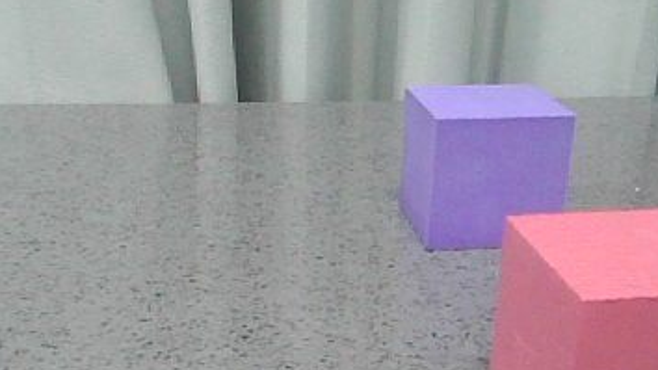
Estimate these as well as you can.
[request] A rope from the camera is just long enough to reach the pink-red block at column 644, row 337. Would it reach the purple cube at column 486, row 158 too?
[reply] no
[request] If this photo were mirrored horizontally, would the purple cube at column 486, row 158 appear to the right or left of the pink-red block at column 644, row 337?
[reply] right
[request] Judging sizes from this photo as if everything were the same distance away, would you overestimate or underestimate the size of the purple cube at column 486, row 158 relative to the pink-red block at column 644, row 337?
[reply] underestimate
[request] Splitting the image down the middle and listing items per half, on which half's list, left or right, does the pink-red block at column 644, row 337 appear?
[reply] right
[request] If this photo were placed immediately to the left of another photo, would the purple cube at column 486, row 158 be closer to the join than to this photo's outer edge?
[reply] yes
